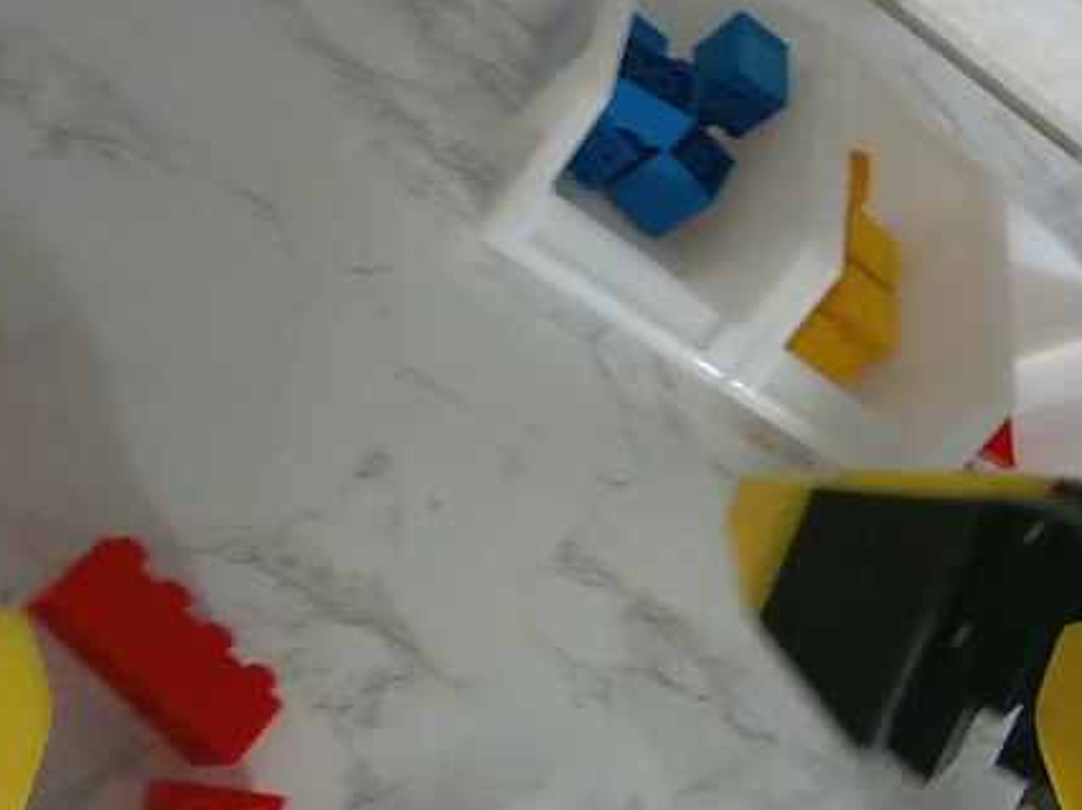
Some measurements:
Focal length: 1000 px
[request] Which should a helper touch first if told to work through the objects from right to left in this photo, the longer red lego at (125, 623) or the blue brick at (742, 64)?
A) the longer red lego
B) the blue brick
[reply] B)
[request] After rotating the picture a whole turn, is the blue brick at (742, 64) on the right or left of the longer red lego at (125, 623)?
A) right
B) left
[reply] A)
[request] If this were one lens of a stereo pair, which would show the larger disparity between left and right images: the longer red lego at (125, 623) or the blue brick at (742, 64)?
A) the blue brick
B) the longer red lego
[reply] B)
[request] If the photo were a map with north at the top, would the blue brick at (742, 64) be north of the longer red lego at (125, 623)?
A) no
B) yes
[reply] B)
